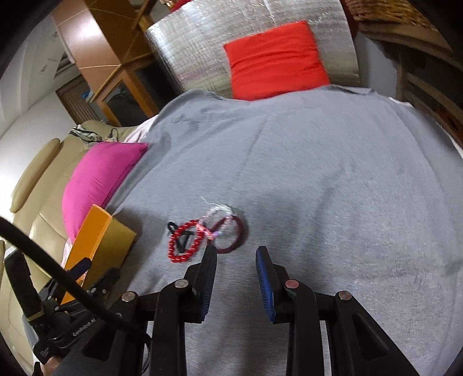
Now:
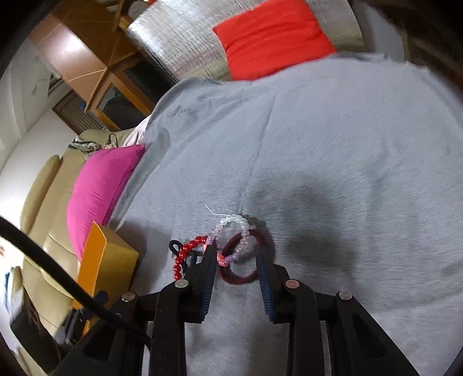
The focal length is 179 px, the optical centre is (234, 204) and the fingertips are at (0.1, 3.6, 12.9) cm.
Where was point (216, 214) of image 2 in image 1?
[208, 204]
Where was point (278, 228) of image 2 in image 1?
[253, 216]
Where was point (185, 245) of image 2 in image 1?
[180, 226]
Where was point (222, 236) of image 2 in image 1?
[211, 220]
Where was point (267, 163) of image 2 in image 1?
[251, 172]
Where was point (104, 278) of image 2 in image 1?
[104, 250]
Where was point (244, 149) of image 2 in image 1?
[235, 159]
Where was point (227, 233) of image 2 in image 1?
[215, 219]
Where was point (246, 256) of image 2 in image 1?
[227, 234]
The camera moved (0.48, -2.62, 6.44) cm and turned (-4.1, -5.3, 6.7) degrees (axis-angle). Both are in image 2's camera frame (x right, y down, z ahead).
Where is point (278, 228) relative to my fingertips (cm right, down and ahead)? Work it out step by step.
Same point in image 1: (253, 216)
Lens distortion: small
Without the rotation = (253, 216) rotated by (4.1, 5.3, -6.7) degrees = (270, 200)
Disparity in y = 200 - 228 = -28 px
Pixels from centre = 200 - 204 = -4 px
Depth = (focal length · move down - pixels from centre · move ahead) / disparity = (179 · (-2.62) - (-4) · 6.44) / (-28) = (-468.98 - (-25.76)) / (-28) = -443.22 / (-28) = 15.8 cm
Right of the camera = (x - centre x) · depth / focal length = (278 - 234) · 15.8 / 179 = 3.9 cm
Down from the camera = (y - centre y) · depth / focal length = (228 - 204) · 15.8 / 179 = 2.1 cm
From the fingertips = (right, down, depth) - fingertips = (3.9, 2.1, 15.8) - (0.1, 3.6, 12.9) = (3.8, -1.5, 2.9) cm
Between the fingers? no
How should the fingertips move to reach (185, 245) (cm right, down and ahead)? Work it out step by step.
Same point in image 1: (180, 226)
Lens distortion: small
Without the rotation = (180, 226) rotated by (4.1, 5.3, -6.7) degrees = (200, 218)
Disparity in y = 218 - 245 = -27 px
Pixels from centre = 218 - 204 = 14 px
Depth = (focal length · move down - pixels from centre · move ahead) / disparity = (179 · (-2.62) - 14 · 6.44) / (-27) = (-468.98 - 90.16) / (-27) = -559.14 / (-27) = 20.7 cm
Right of the camera ≈ -5.9 cm
Down from the camera ≈ 4.9 cm
From the fingertips = (right, down, depth) - fingertips = (-5.9, 4.9, 20.7) - (0.1, 3.6, 12.9) = (-6.0, 1.3, 7.8) cm
Between the fingers? no
